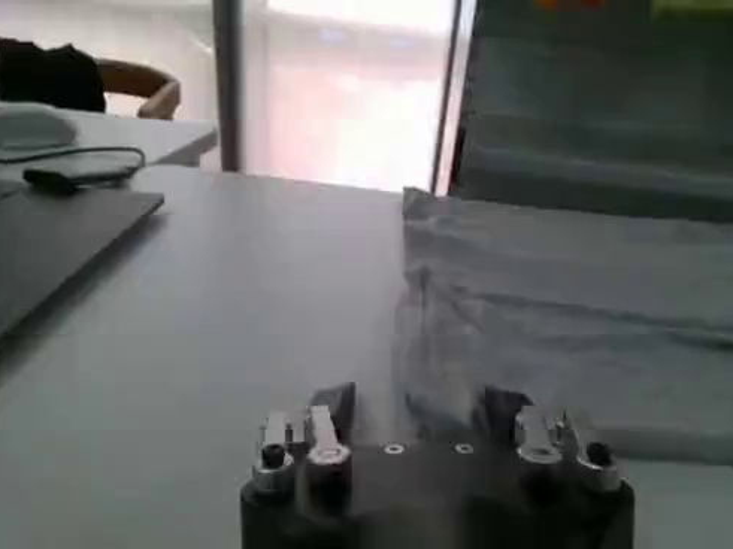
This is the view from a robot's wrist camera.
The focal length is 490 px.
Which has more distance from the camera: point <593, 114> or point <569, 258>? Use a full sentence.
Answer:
Of point <569, 258> and point <593, 114>, the more remote from the camera is point <593, 114>.
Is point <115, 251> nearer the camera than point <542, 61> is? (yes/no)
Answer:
yes
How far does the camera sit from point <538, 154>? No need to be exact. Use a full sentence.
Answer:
Along the camera's viewing axis, point <538, 154> is 3 ft out.
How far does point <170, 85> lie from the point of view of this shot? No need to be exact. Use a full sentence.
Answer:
The depth of point <170, 85> is 4 ft.
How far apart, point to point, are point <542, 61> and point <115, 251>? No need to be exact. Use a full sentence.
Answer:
Taking depth into account, point <542, 61> and point <115, 251> are 4 ft apart.
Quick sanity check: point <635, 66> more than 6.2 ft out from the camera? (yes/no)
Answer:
no
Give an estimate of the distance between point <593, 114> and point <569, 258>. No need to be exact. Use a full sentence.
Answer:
The actual distance between point <593, 114> and point <569, 258> is close to 4 ft.
